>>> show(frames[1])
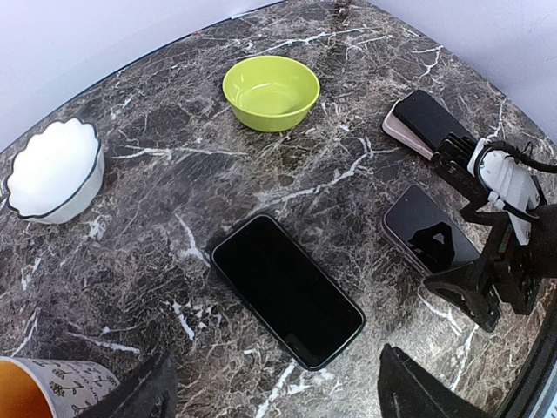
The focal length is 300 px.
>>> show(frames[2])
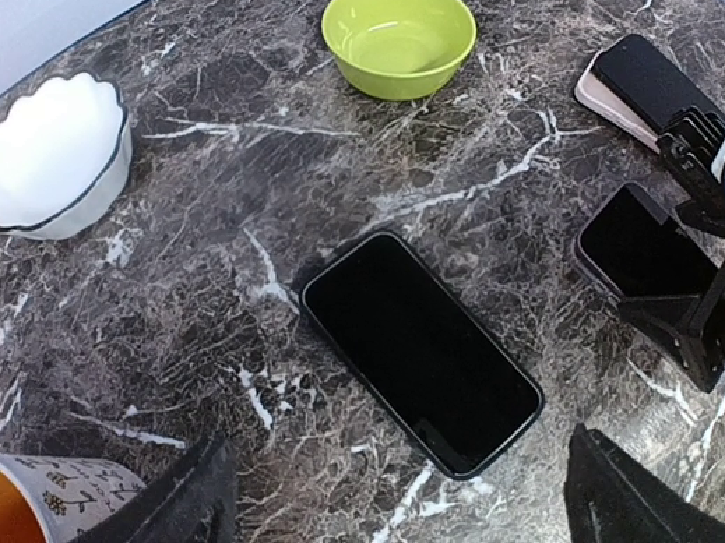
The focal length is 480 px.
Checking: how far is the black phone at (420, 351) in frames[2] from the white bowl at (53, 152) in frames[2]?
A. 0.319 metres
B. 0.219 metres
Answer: A
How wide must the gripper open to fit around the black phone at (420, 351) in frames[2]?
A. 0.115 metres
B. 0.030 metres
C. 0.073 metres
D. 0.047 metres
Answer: C
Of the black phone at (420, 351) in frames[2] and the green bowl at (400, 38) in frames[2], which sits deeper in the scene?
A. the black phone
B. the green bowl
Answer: B
